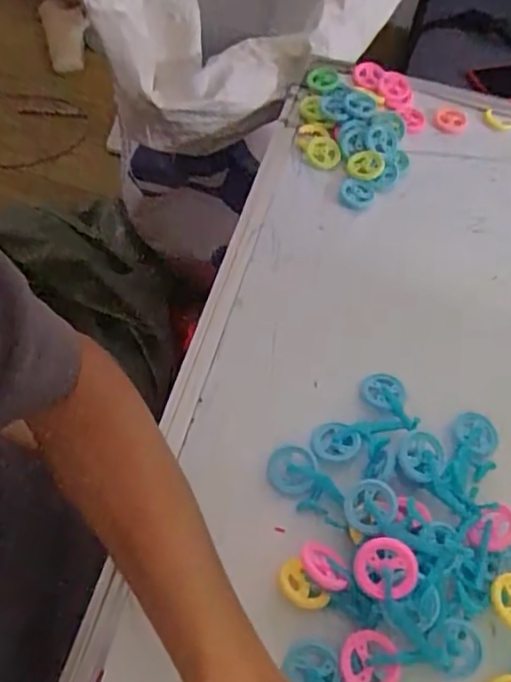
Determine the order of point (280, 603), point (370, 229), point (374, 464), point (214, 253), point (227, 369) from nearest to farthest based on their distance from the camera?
point (280, 603), point (374, 464), point (227, 369), point (370, 229), point (214, 253)

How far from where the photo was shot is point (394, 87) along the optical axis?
1.764ft

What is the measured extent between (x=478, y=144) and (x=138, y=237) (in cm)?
47.2

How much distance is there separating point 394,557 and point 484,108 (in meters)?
0.432

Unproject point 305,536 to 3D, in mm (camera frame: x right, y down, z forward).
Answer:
(28, 111, 336)

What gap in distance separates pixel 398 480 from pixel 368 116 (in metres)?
0.317

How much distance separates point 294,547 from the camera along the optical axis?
0.334 meters

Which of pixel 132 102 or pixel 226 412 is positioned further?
pixel 132 102

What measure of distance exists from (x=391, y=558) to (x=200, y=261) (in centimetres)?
55.9

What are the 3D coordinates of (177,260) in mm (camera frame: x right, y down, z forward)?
(-106, -110, 810)

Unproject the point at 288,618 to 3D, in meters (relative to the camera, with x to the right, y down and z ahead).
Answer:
(0.017, 0.147, 0.313)

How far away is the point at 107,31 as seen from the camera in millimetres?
537

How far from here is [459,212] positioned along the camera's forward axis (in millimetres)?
477

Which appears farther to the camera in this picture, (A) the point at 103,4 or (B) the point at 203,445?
(A) the point at 103,4

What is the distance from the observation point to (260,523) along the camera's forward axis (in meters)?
0.345

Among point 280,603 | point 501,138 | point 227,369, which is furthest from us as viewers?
point 501,138

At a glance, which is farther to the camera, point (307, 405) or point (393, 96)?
point (393, 96)

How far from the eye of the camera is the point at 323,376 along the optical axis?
0.394 metres

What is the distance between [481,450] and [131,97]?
41.1cm

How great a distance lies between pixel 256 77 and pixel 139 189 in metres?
0.247

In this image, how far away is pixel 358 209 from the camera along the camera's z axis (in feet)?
1.548

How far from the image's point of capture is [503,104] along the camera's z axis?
552 millimetres

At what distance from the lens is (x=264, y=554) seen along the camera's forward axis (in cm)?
33.4
